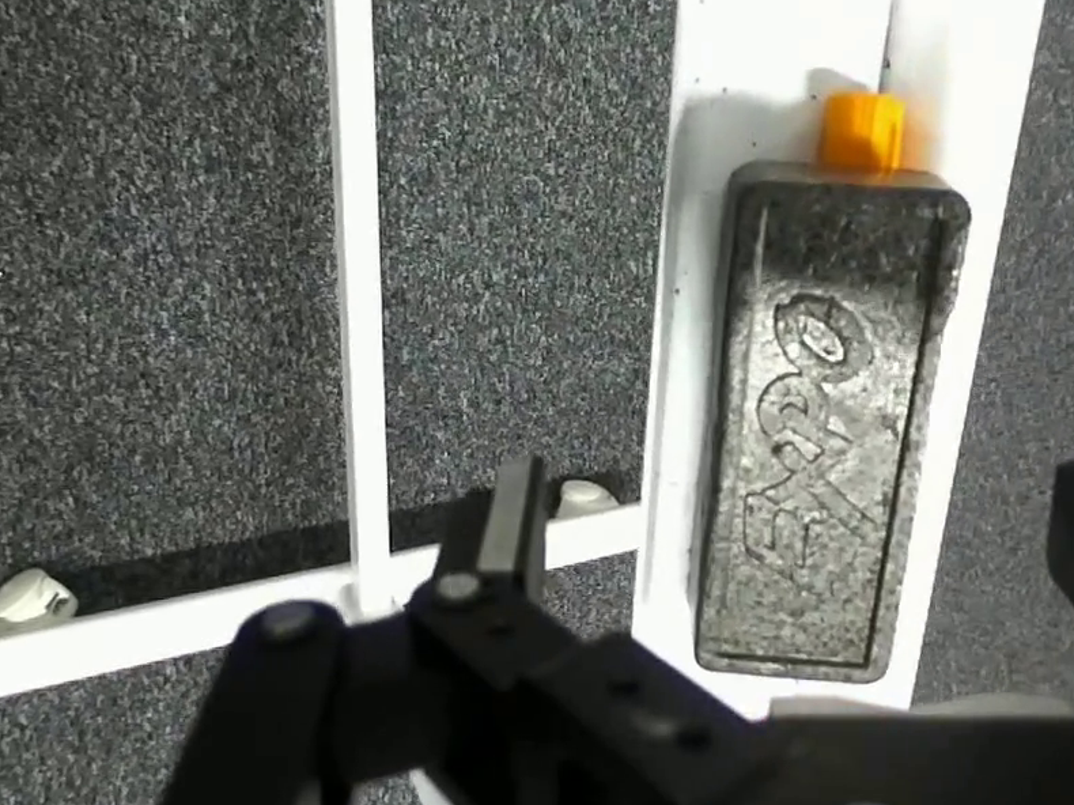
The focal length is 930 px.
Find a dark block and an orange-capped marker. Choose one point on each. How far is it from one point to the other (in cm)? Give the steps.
Dark block: at (846, 242), depth ~ 20.1 cm
Orange-capped marker: at (863, 116), depth ~ 22.5 cm
Offset in the image plane ~ 3.6 cm
Depth offset = 22.5 - 20.1 = 2.4 cm
Distance = sqrt(offset in the image plane**2 + depth offset**2) = sqrt(3.6**2 + 2.4**2) = 4.3 cm
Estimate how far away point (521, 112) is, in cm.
100.6
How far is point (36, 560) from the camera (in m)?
0.91
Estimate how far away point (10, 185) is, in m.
0.81
